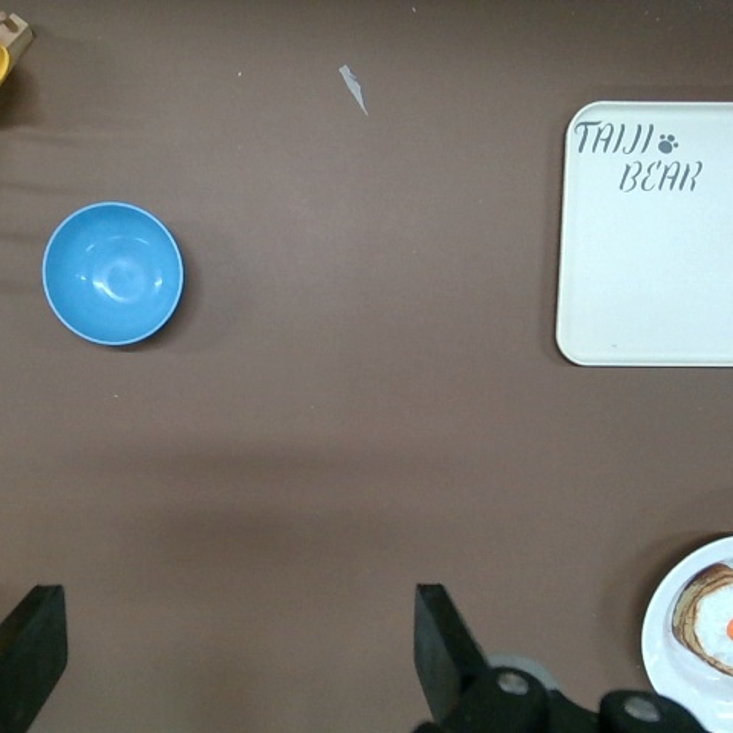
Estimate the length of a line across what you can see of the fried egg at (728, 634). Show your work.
Actual span ≈ 8.7 cm
Opposite edges: (728, 585), (728, 665)
Span in the image = 665 − 585 = 80 px
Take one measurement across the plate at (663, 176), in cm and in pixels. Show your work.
Actual span ≈ 26.8 cm
Opposite edges: (659, 103), (659, 365)
Span in the image = 365 − 103 = 262 px
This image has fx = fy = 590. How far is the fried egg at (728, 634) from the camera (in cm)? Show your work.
Depth = focal length × actual span ÷ span in the image = 590 × 8.7 ÷ 80 = 64.2 cm
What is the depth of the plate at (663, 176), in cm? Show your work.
Depth = focal length × actual span ÷ span in the image = 590 × 26.8 ÷ 262 = 60.4 cm
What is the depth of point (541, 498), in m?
0.636
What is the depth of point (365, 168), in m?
0.604
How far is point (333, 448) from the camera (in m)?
0.632
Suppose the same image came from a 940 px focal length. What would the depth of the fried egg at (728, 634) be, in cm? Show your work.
Depth = focal length × actual span ÷ span in the image = 940 × 8.7 ÷ 80 = 102.2 cm
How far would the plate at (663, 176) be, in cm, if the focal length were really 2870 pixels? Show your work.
Depth = focal length × actual span ÷ span in the image = 2870 × 26.8 ÷ 262 = 293.6 cm
